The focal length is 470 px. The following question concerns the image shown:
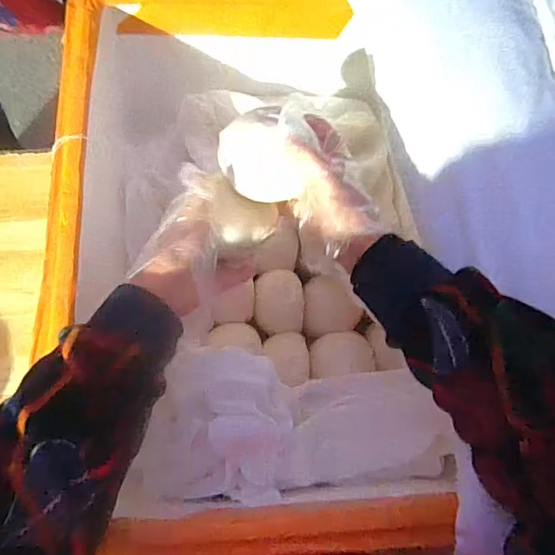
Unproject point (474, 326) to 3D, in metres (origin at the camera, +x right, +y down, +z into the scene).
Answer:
(0.137, 0.033, 0.344)

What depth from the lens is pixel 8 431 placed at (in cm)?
27.8

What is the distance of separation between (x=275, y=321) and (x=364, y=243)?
0.221 m

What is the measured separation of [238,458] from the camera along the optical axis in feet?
1.425

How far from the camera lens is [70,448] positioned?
286mm

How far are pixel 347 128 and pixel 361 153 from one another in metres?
0.042

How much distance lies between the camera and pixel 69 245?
0.405 metres

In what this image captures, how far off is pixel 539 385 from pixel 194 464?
28.5cm

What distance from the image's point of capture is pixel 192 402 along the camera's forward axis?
0.431 m

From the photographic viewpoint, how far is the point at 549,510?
0.284 metres

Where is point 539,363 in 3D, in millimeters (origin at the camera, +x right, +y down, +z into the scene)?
(166, 54, 318)

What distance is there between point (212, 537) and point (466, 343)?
0.758 feet

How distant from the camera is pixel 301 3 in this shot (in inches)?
21.58

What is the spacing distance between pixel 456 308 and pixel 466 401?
0.065m

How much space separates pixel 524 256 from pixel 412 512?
219 millimetres

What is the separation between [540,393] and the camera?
1.028ft

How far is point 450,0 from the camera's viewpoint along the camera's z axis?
0.520 metres

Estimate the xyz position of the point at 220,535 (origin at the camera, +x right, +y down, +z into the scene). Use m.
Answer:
(-0.044, 0.189, 0.349)
